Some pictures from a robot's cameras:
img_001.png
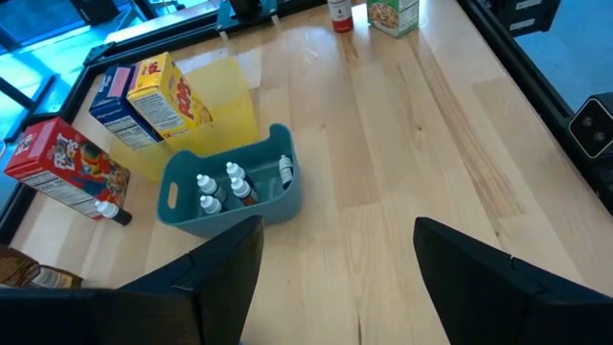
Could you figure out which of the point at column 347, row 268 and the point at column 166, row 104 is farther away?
the point at column 166, row 104
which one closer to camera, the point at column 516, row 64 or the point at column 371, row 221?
the point at column 371, row 221
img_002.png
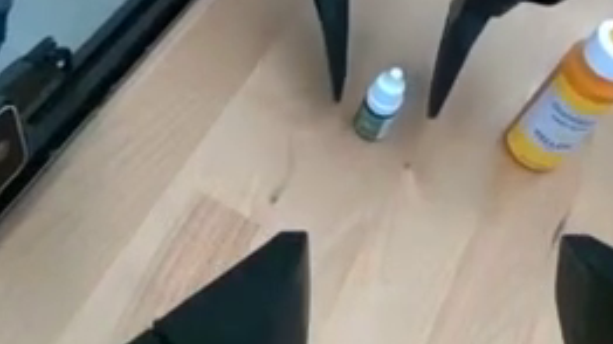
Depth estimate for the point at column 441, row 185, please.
397 mm
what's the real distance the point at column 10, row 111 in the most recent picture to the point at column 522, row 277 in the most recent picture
248 mm
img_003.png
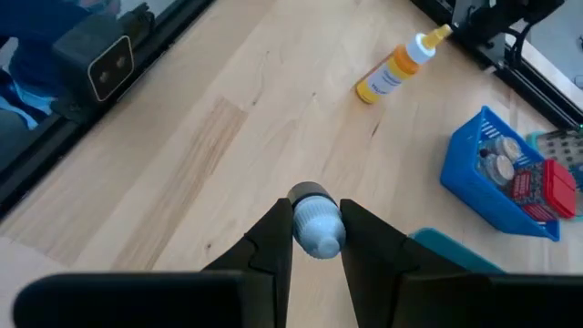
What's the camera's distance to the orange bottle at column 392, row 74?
321 mm
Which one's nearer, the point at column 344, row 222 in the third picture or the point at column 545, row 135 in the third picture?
the point at column 344, row 222 in the third picture
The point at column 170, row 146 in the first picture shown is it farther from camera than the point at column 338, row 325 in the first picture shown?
yes
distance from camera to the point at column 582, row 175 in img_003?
441 mm
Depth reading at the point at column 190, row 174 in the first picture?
382 mm
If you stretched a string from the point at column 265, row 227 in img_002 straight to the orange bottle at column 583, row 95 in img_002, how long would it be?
166 mm
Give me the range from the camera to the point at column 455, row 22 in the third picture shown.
487 mm
